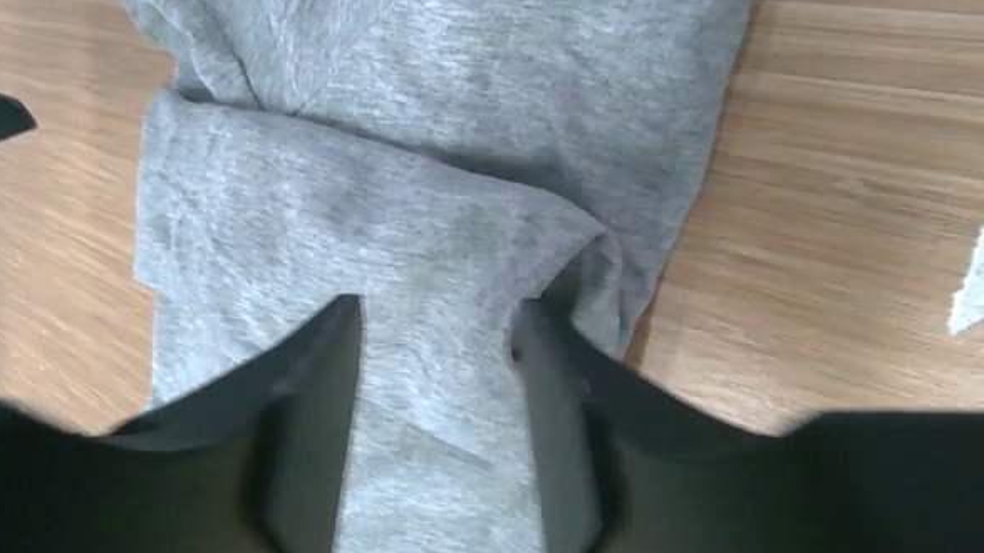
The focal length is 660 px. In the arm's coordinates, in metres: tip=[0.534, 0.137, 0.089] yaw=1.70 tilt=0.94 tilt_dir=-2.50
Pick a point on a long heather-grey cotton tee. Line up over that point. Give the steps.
Long heather-grey cotton tee: pixel (453, 47)
Spot straight below the gripper: (497, 296)
Offset right in the image: about -0.035 m
Offset up in the image: about 0.073 m
Image right, in the arm's axes = (cos(yaw), sin(yaw)) = (cos(1.70), sin(1.70)) = (-0.129, 0.992)
Image up, in the arm's axes = (-sin(yaw), cos(yaw)) = (-0.992, -0.129)
Move = offset right * image right + offset up * image up = -0.035 * (-0.129, 0.992) + 0.073 * (-0.992, -0.129) = (-0.068, -0.044) m
Goal = tip + move = (0.534, 0.137) + (-0.068, -0.044) = (0.466, 0.093) m
Distance to move = sqrt((-0.068)^2 + (-0.044)^2) = 0.081 m
Lined up before the move (within 0.02 m)? 0.081 >= 0.02, so no
